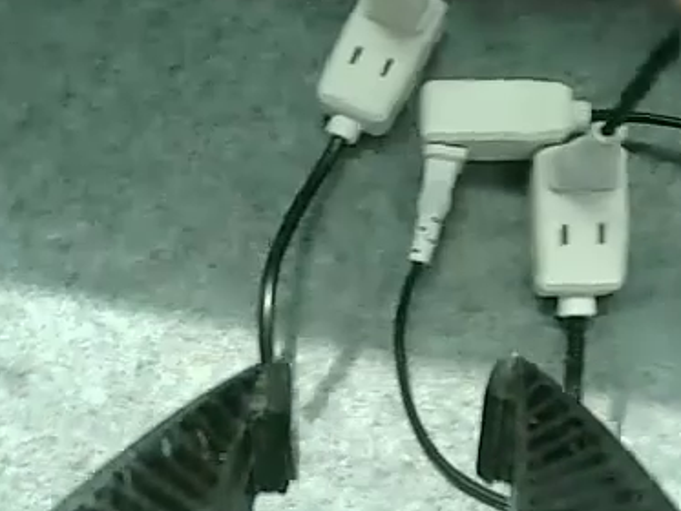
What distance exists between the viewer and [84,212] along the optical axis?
11.57 inches

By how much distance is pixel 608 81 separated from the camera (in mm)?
290

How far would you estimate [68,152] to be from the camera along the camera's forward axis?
11.70 inches

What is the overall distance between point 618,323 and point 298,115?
0.434 ft

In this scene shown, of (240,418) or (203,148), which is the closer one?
(240,418)

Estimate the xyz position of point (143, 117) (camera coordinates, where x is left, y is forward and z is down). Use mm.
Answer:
(71, 297, -50)

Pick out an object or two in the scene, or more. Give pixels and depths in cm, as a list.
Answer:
- slotted socket (380,53): 27.9 cm
- white connector block (493,117): 26.2 cm

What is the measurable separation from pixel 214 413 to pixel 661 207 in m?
0.215

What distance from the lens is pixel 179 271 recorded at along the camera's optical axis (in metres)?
0.289

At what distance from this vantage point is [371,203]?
289 millimetres

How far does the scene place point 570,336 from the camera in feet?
0.903

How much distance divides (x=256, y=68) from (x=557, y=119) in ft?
0.359

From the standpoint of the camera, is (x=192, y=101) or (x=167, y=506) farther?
(x=192, y=101)

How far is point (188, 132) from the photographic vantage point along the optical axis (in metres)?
0.296

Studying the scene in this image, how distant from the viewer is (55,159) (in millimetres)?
297

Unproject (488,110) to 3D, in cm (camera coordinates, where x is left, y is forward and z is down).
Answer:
(-4.8, 26.2, -4.7)

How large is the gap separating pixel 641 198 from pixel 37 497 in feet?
0.751

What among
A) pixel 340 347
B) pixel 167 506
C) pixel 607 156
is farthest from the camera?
pixel 340 347
